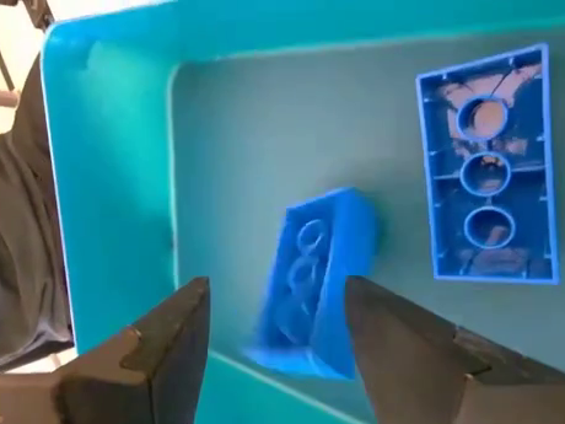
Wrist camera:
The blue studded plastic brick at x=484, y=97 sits 11 cm from the camera.
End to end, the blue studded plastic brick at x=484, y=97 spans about 6 cm.
